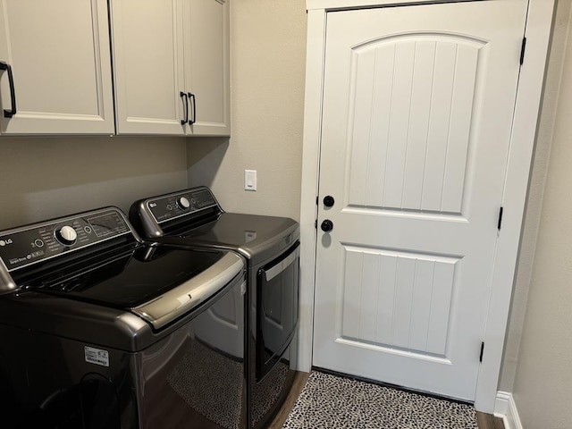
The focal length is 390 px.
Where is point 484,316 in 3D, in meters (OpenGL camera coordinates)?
(1.02, -0.52, -2.02)

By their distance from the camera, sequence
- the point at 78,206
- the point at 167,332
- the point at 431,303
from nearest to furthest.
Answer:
the point at 167,332, the point at 78,206, the point at 431,303

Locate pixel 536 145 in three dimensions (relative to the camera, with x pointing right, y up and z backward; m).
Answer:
(1.16, 0.32, -1.83)

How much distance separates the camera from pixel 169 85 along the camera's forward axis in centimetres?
172

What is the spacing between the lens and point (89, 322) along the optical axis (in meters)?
1.05

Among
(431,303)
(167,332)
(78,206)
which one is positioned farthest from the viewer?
(431,303)

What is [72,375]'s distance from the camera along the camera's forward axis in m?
1.10

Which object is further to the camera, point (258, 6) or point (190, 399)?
point (258, 6)

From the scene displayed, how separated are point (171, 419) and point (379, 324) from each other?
53.2 inches

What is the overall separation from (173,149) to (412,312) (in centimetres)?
164

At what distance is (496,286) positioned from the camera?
6.47ft

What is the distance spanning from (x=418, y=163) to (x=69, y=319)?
5.43 feet

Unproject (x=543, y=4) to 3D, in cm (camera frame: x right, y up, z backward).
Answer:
(111, 91, -170)

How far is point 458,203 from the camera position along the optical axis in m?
1.97

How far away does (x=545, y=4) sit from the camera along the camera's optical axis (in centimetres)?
170

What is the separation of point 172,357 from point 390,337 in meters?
1.42

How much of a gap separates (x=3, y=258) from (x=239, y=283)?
778mm

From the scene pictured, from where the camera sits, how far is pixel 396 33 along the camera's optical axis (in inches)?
75.4

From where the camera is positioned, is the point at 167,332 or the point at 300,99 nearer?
the point at 167,332

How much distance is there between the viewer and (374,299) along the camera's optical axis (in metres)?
2.21

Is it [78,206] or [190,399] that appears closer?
[190,399]

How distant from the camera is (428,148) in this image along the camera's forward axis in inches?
77.6

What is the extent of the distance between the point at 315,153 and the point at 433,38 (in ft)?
2.57
